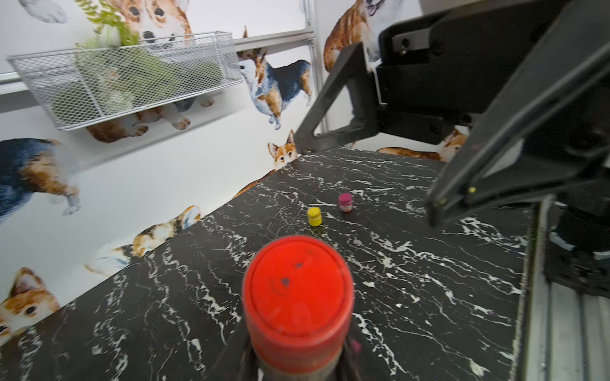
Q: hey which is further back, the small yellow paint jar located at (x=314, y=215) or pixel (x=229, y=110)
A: pixel (x=229, y=110)
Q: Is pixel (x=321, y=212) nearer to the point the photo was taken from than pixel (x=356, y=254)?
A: no
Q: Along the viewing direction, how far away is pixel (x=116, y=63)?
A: 39.8 cm
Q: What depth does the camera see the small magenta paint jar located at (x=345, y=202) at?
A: 54.3 cm
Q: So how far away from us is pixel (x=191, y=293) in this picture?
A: 43.5 cm
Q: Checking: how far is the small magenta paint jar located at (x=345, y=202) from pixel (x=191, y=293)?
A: 39.2 cm
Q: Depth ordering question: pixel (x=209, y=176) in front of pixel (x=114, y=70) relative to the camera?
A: no
